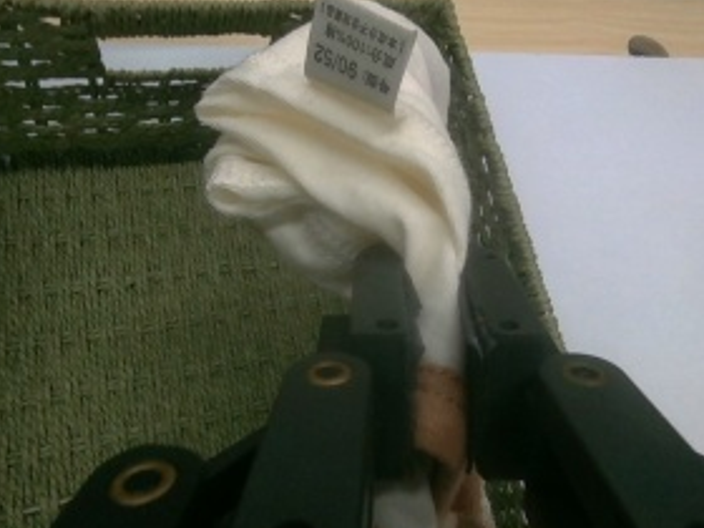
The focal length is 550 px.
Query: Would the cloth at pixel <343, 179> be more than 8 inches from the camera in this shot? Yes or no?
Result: no
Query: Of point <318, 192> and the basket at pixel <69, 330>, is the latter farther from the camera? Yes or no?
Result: yes
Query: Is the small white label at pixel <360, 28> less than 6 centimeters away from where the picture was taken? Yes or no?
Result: no
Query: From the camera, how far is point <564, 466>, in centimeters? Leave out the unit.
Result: 6.2
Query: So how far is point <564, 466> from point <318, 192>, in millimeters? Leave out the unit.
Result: 60
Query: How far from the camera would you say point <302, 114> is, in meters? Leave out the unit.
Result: 0.103
